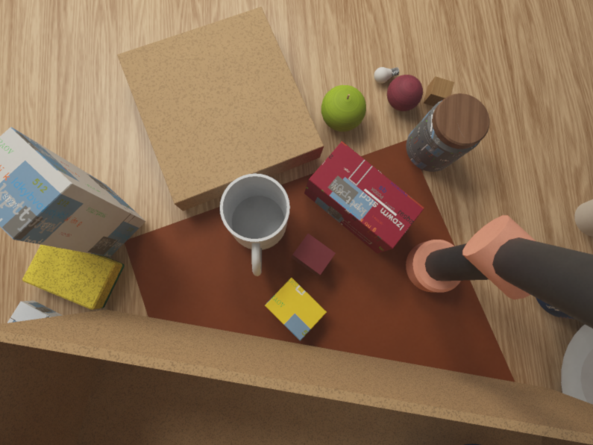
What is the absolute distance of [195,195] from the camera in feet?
1.591

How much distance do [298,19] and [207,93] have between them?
20.1cm

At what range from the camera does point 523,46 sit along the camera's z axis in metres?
0.602

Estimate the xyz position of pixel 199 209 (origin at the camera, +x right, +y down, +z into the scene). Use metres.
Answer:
(-0.134, -0.018, 0.530)

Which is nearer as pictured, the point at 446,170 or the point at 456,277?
the point at 456,277

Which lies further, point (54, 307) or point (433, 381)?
point (54, 307)

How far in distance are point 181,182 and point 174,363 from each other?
258 mm

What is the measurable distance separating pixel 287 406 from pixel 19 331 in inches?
12.60

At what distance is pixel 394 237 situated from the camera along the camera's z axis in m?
0.464

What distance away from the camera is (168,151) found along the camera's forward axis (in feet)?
1.614

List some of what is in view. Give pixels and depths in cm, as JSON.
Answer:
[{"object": "block", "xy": [312, 254], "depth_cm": 48.1}, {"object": "box", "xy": [362, 199], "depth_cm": 46.9}, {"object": "mug", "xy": [255, 213], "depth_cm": 52.9}]

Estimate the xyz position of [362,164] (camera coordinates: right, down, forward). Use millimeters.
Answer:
(83, -72, 476)

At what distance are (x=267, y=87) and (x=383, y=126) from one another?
0.179m

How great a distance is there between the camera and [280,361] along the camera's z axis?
365 mm

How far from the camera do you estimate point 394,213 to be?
469 mm

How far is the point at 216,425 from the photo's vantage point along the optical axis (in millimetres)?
483

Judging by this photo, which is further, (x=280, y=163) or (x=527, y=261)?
(x=280, y=163)

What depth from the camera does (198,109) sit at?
0.504m
